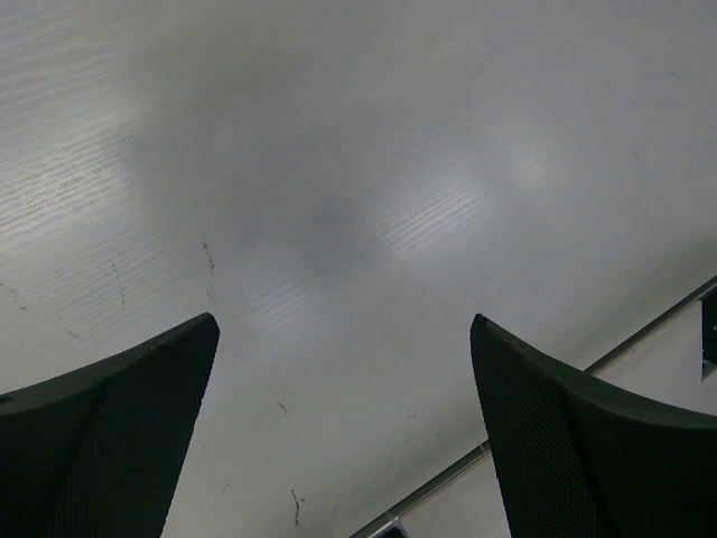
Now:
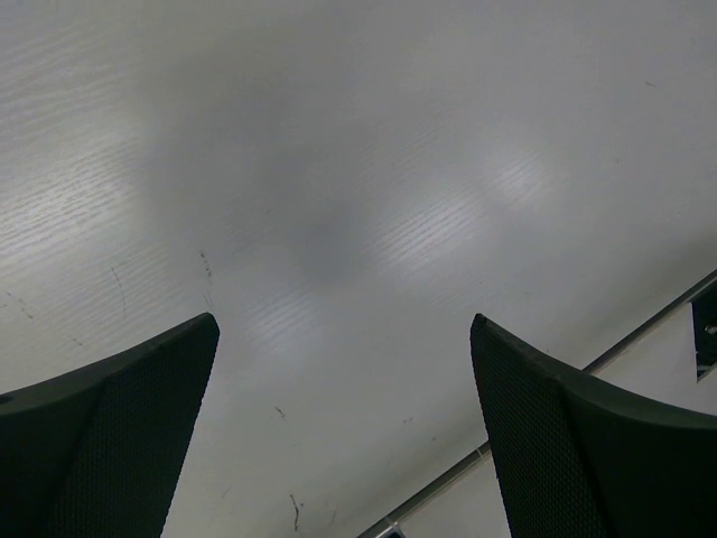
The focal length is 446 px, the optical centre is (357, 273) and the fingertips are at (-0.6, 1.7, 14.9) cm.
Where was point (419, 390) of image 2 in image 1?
[423, 386]
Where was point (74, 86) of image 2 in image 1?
[69, 64]
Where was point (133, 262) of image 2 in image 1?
[132, 252]
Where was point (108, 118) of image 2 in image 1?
[105, 98]
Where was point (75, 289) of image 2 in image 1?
[71, 280]
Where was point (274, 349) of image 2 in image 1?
[277, 343]
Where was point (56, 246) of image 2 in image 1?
[50, 234]
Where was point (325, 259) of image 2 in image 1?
[330, 251]
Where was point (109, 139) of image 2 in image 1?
[106, 121]
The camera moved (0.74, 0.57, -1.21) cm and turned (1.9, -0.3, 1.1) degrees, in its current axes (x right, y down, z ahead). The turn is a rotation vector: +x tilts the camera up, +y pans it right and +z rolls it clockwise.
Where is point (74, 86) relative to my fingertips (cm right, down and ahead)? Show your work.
In image 1: (69, 64)
Lens distortion: small
Without the rotation = (69, 64) rotated by (-1.9, 0.3, -1.1) degrees = (73, 88)
Parallax in y = 88 - 86 = 2 px, too small to triangulate
Depth ≈ 23.9 cm
Right of the camera ≈ -15.3 cm
Down from the camera ≈ -10.1 cm
Offset = (right, down, depth) - fingertips = (-15.3, -10.1, 23.9) - (-0.6, 1.7, 14.9) = (-14.7, -11.8, 9.0) cm
Is that point where the fingertips would close? no
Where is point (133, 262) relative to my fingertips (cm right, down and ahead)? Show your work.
In image 1: (132, 252)
Lens distortion: small
Without the rotation = (132, 252) rotated by (-1.9, 0.3, -1.1) degrees = (135, 271)
Parallax in y = 271 - 262 = 9 px, too small to triangulate
Depth ≈ 27.4 cm
Right of the camera = (x - centre x) × depth / focal length = (133 - 357) × 27.4 / 446 = -13.8 cm
Down from the camera = (y - centre y) × depth / focal length = (262 - 273) × 27.4 / 446 = -0.7 cm
Offset = (right, down, depth) - fingertips = (-13.8, -0.7, 27.4) - (-0.6, 1.7, 14.9) = (-13.2, -2.4, 12.5) cm
Is that point where the fingertips would close? no
